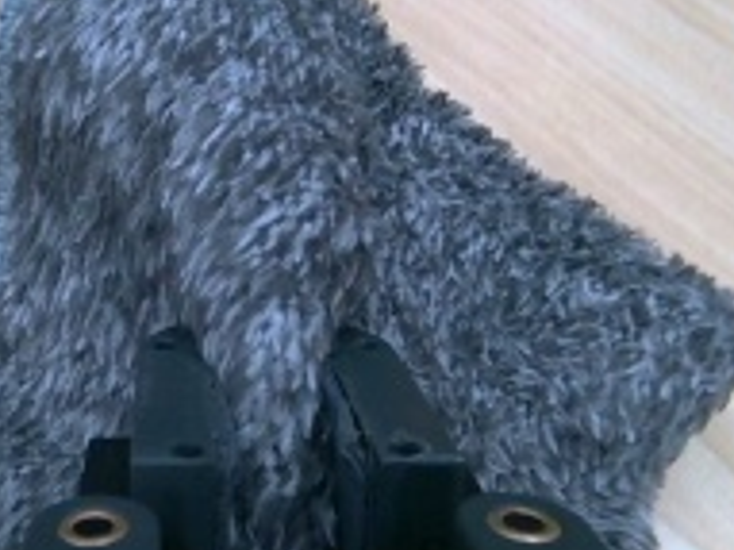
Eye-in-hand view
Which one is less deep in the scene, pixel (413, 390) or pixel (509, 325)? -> pixel (413, 390)
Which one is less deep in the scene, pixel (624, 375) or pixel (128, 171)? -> pixel (128, 171)
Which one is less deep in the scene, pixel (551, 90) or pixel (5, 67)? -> pixel (5, 67)
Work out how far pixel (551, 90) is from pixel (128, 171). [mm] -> 135 mm
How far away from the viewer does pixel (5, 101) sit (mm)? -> 133 mm
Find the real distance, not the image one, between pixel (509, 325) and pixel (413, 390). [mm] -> 52 mm
